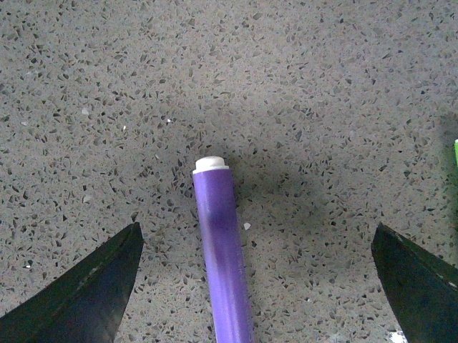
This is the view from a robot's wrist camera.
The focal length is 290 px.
What is the distance that the fingertips are from the purple pen? Answer: 0.023 m
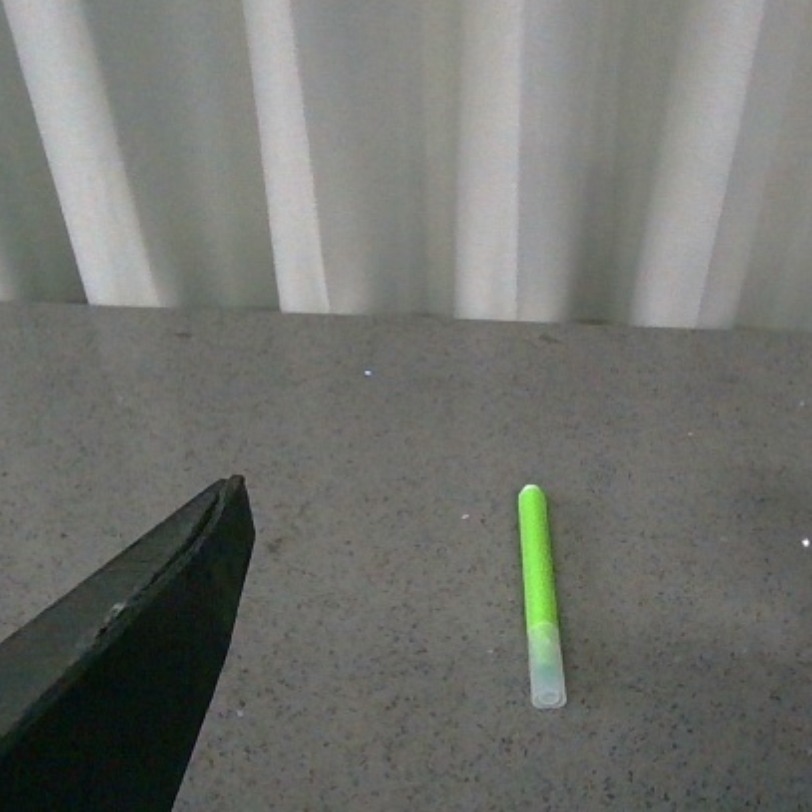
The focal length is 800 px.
What is the distance that the fingertips are from the green pen? Answer: 0.321 m
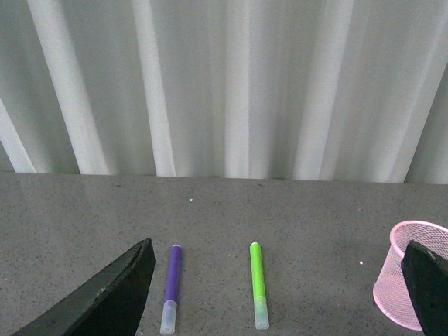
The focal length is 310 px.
What is the distance that the fingertips are from the lime-green pen seen at (258,284)? Answer: 0.317 m
